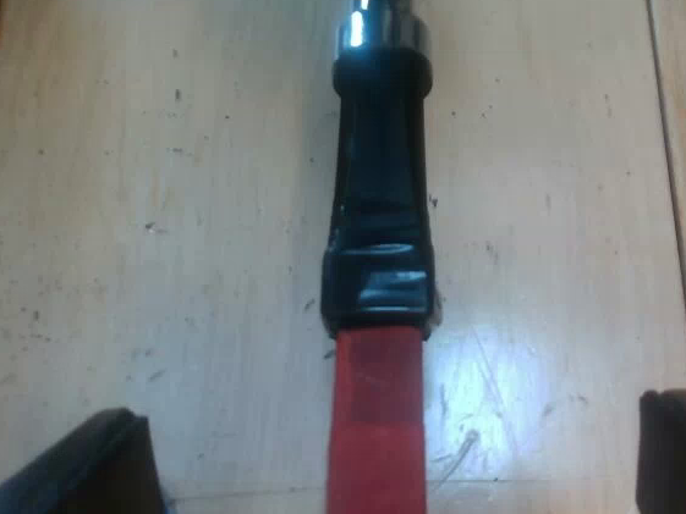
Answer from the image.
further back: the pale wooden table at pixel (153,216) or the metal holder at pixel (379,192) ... The pale wooden table
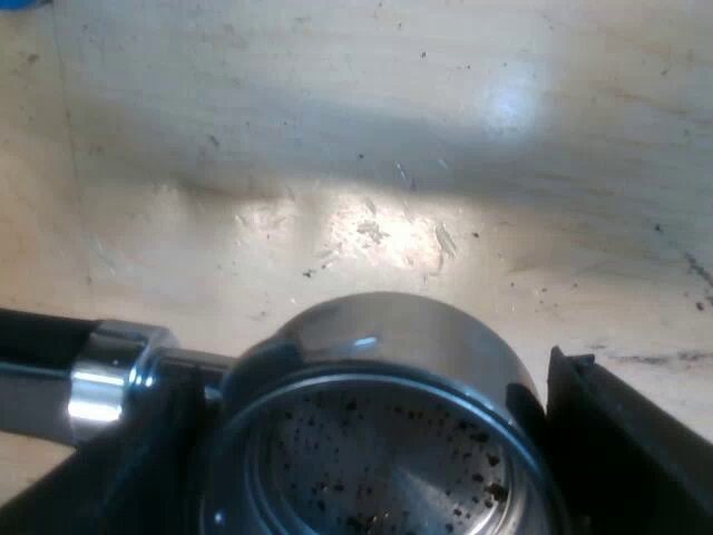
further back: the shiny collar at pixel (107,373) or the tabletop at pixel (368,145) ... The tabletop
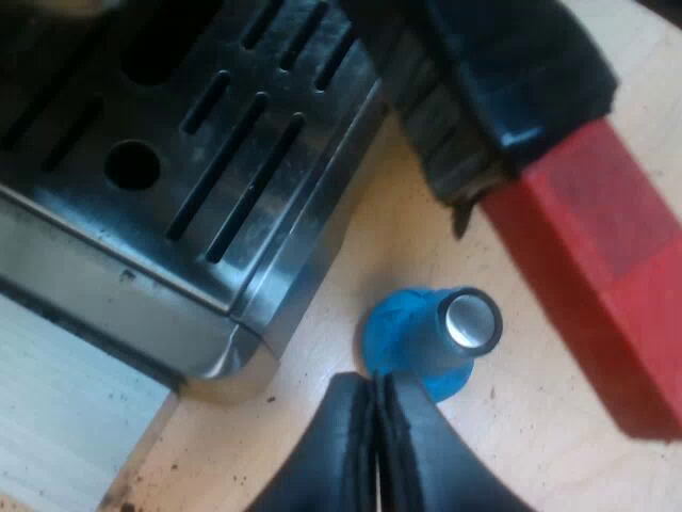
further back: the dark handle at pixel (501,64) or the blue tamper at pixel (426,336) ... The blue tamper
